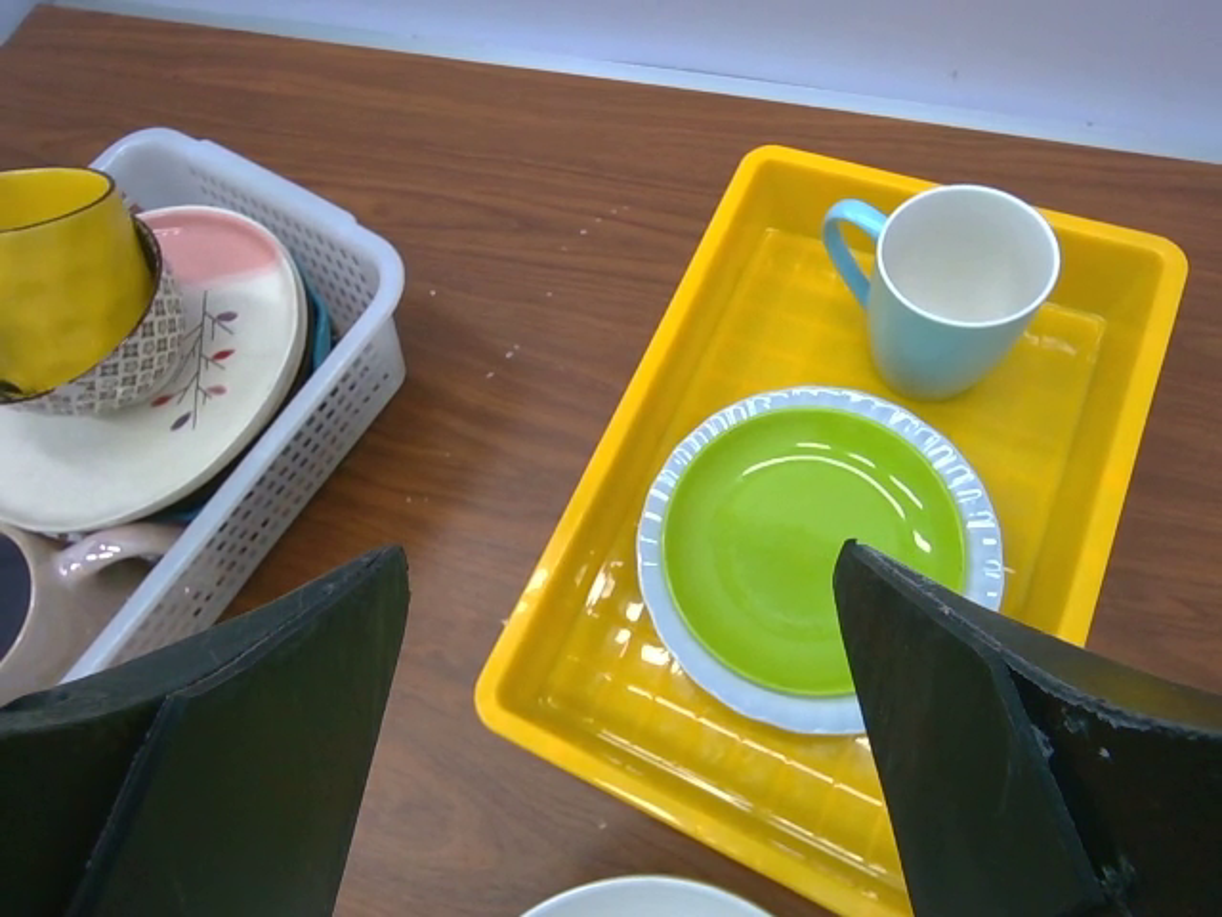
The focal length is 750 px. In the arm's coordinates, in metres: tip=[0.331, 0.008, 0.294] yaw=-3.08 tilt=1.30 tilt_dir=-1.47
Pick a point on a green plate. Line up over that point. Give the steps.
Green plate: pixel (795, 482)
Where the gripper would land: (707, 715)
Offset right in the image ≈ 0.054 m
Offset up in the image ≈ 0.118 m
Image right, in the arm's axes = (cos(yaw), sin(yaw)) = (cos(-3.08), sin(-3.08)) = (-0.998, -0.062)
Image up, in the arm's axes = (-sin(yaw), cos(yaw)) = (0.062, -0.998)
Move = offset right × image right + offset up × image up = 0.054 × (-0.998, -0.062) + 0.118 × (0.062, -0.998) = (-0.047, -0.121) m
Goal = tip + move = (0.331, 0.008) + (-0.047, -0.121) = (0.284, -0.113) m
Distance to move = √((-0.047)² + (-0.121)²) = 0.130 m
Lined up before the move (within 0.02 m)? 0.130 ≥ 0.02, so no
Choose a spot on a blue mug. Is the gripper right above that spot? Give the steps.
Blue mug: pixel (965, 272)
Where the gripper would land: (707, 715)
Offset right in the image ≈ 0.150 m
Offset up in the image ≈ 0.213 m
Image right, in the arm's axes = (cos(yaw), sin(yaw)) = (cos(-3.08), sin(-3.08)) = (-0.998, -0.062)
Image up, in the arm's axes = (-sin(yaw), cos(yaw)) = (0.062, -0.998)
Move = offset right × image right + offset up × image up = 0.150 × (-0.998, -0.062) + 0.213 × (0.062, -0.998) = (-0.136, -0.222) m
Goal = tip + move = (0.331, 0.008) + (-0.136, -0.222) = (0.195, -0.214) m
Distance to move = √((-0.136)² + (-0.222)²) = 0.260 m
Lined up (within 0.02 m)? 0.260 ≥ 0.02, so no
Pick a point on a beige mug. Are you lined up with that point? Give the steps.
Beige mug: pixel (62, 591)
Where the gripper would land: (707, 715)
Offset right in the image ≈ -0.303 m
Offset up in the image ≈ 0.050 m
Image right, in the arm's axes = (cos(yaw), sin(yaw)) = (cos(-3.08), sin(-3.08)) = (-0.998, -0.062)
Image up, in the arm's axes = (-sin(yaw), cos(yaw)) = (0.062, -0.998)
Move = offset right × image right + offset up × image up = -0.303 × (-0.998, -0.062) + 0.050 × (0.062, -0.998) = (0.305, -0.031) m
Goal = tip + move = (0.331, 0.008) + (0.305, -0.031) = (0.636, -0.023) m
Distance to move = √(0.305² + (-0.031)²) = 0.307 m
Lined up (within 0.02 m)? 0.307 ≥ 0.02, so no
